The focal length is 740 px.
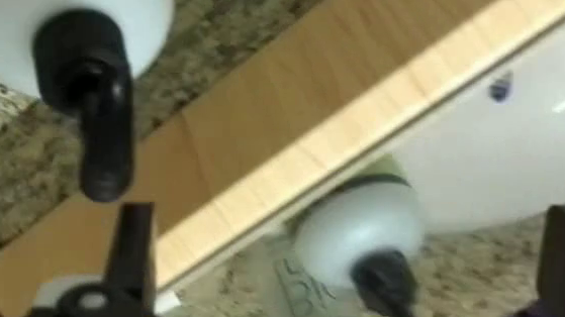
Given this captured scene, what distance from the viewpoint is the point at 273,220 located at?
30.1cm

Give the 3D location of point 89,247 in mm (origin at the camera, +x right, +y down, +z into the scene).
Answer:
(-84, 39, 315)

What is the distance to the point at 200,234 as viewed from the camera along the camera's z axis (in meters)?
0.300

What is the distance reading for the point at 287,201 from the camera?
0.984ft

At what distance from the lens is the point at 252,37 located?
0.325 metres

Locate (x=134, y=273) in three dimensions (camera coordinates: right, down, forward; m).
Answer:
(-0.025, 0.020, 0.125)

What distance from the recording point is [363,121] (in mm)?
283

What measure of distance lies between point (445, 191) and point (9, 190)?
0.348m

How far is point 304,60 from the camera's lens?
0.304m

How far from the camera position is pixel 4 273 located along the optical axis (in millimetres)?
338

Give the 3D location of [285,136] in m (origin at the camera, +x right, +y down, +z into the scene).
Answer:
(0.001, -0.009, 0.294)

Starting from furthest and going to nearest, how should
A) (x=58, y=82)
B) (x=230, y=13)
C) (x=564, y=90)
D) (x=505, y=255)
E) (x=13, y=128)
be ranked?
(x=505, y=255) → (x=564, y=90) → (x=13, y=128) → (x=230, y=13) → (x=58, y=82)

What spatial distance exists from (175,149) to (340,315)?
0.725 feet

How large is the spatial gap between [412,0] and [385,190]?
23.2 centimetres

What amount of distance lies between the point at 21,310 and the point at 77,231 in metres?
0.043

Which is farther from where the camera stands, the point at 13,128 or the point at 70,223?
the point at 13,128

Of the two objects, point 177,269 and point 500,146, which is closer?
point 177,269

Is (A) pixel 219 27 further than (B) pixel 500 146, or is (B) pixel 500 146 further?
(B) pixel 500 146

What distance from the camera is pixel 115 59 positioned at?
20.7 centimetres

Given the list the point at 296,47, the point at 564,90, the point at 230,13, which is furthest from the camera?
the point at 564,90

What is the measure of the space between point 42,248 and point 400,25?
18.4 centimetres

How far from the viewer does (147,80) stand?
1.145 ft

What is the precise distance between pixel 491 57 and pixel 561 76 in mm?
286
